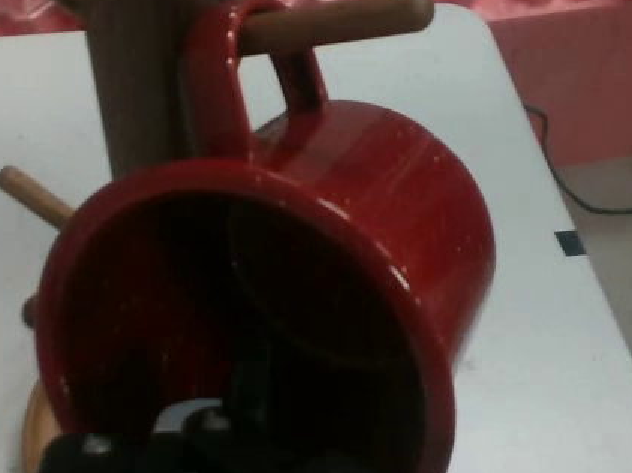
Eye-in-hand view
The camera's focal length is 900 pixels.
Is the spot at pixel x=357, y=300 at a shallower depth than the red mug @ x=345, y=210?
no

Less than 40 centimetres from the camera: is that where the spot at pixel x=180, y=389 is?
yes

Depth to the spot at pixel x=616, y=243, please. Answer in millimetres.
1286 millimetres

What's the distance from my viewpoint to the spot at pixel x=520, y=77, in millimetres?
1131 millimetres

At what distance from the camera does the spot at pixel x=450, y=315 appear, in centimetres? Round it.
20 centimetres

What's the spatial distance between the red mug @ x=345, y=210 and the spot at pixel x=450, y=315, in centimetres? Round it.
3 centimetres

